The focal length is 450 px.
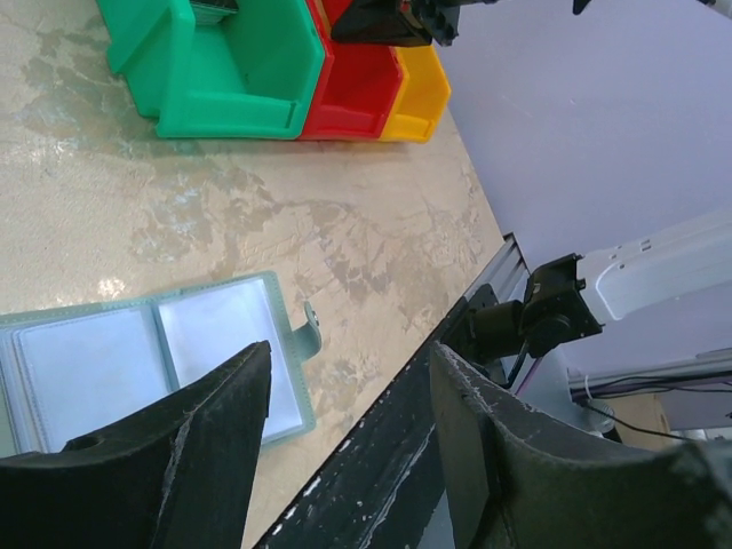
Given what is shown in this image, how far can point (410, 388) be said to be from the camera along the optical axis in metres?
0.423

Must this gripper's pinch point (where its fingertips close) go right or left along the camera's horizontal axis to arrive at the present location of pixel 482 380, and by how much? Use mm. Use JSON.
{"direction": "right", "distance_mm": 35}

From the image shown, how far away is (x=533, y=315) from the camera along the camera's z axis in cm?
46.4

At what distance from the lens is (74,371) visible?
7.96 inches

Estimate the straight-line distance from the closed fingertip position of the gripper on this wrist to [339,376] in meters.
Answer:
0.216

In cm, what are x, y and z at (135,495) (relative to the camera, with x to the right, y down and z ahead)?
(-3.3, 3.0, 6.1)

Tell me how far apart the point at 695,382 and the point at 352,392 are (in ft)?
2.054

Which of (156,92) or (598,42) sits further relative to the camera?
(598,42)

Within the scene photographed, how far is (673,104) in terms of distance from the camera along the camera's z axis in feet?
1.970

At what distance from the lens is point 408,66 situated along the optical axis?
52.9 cm

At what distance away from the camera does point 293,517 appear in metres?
0.284

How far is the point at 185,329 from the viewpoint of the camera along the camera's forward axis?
9.68 inches

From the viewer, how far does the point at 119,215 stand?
0.252m

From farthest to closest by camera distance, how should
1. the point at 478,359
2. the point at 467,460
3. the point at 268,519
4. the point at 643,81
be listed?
the point at 643,81 > the point at 478,359 > the point at 268,519 > the point at 467,460

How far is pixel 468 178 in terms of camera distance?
2.329 ft

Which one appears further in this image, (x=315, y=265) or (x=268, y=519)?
(x=315, y=265)

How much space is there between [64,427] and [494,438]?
0.653 feet

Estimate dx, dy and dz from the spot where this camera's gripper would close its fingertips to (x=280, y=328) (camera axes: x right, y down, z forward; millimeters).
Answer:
(-47, 6, 120)

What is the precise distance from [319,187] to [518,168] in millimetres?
443

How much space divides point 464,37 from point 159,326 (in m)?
0.657

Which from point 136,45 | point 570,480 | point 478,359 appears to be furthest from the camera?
point 478,359

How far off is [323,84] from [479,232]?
408 millimetres

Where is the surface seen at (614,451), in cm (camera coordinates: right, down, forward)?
(3.4, 2.4, 6.1)

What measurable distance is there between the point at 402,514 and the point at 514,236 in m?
0.540

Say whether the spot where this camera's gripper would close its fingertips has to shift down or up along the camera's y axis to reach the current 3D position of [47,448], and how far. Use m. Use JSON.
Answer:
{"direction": "down", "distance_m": 0.048}

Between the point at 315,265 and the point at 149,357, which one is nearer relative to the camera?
the point at 149,357

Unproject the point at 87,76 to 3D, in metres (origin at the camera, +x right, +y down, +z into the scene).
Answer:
(-0.168, -0.119, 0.260)
